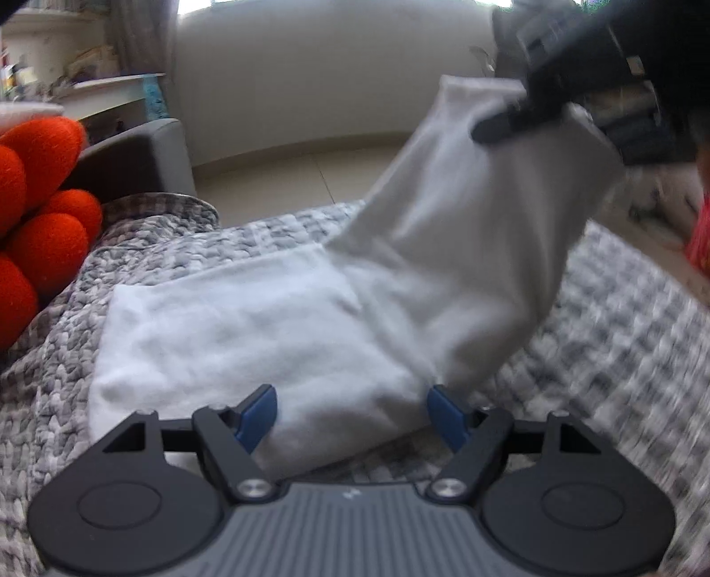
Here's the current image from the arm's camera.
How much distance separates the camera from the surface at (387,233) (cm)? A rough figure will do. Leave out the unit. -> 23
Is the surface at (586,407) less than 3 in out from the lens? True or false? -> False.
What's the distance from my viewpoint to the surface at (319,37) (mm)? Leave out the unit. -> 1489
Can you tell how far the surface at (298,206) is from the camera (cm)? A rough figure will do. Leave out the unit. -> 136
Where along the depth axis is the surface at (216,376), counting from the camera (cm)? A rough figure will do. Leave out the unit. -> 17
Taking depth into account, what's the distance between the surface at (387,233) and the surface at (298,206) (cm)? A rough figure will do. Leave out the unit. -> 119
